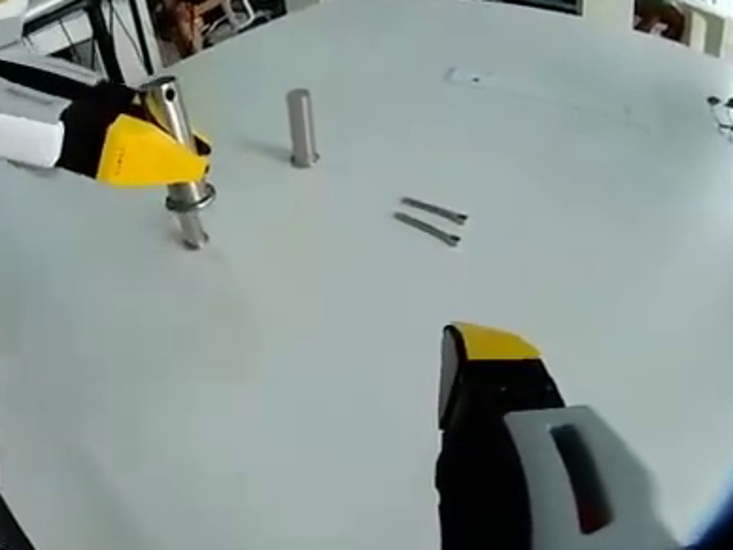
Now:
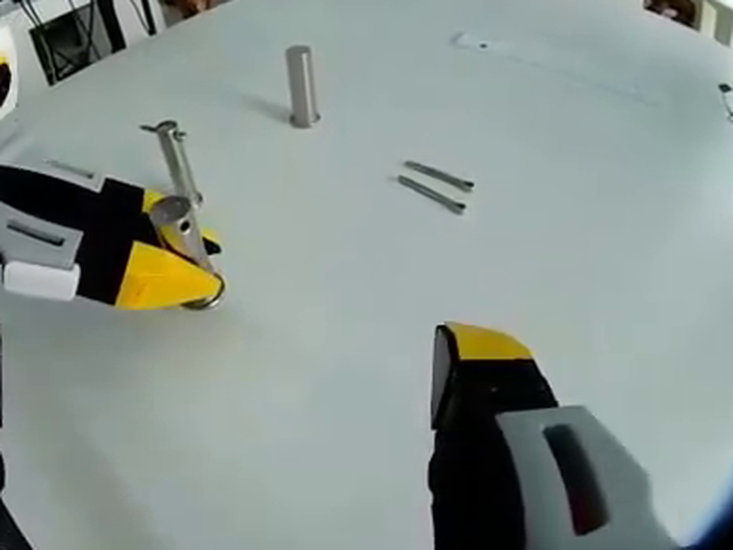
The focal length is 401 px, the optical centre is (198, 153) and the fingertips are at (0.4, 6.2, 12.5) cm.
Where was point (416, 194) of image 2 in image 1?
[412, 229]
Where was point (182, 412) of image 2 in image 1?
[185, 431]
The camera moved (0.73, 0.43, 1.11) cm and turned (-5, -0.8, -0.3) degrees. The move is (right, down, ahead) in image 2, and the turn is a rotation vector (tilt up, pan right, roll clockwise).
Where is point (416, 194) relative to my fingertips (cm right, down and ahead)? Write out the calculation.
Match in image 1: (412, 229)
Lens distortion: too large to triangulate
Estimated depth: about 23.0 cm
Right of the camera: about 14.0 cm
Down from the camera: about 2.6 cm
From the fingertips = (right, down, depth) - fingertips = (14.0, 2.6, 23.0) - (0.4, 6.2, 12.5) = (13.6, -3.6, 10.5) cm
If I closed now, would that point be between the fingertips? no
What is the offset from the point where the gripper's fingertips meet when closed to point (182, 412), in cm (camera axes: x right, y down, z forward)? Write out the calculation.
Match in image 1: (185, 431)
Lens distortion: too large to triangulate
Estimated depth: about 15.4 cm
Right of the camera: about -0.7 cm
Down from the camera: about 11.7 cm
From the fingertips = (right, down, depth) - fingertips = (-0.7, 11.7, 15.4) - (0.4, 6.2, 12.5) = (-1.1, 5.5, 2.9) cm
If I closed now, would that point be between the fingertips? no
